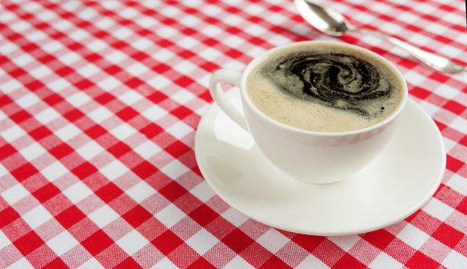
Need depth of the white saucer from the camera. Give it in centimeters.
44 cm or so.
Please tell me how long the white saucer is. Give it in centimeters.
14 cm or so.
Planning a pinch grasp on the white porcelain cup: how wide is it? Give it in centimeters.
About 10 cm.
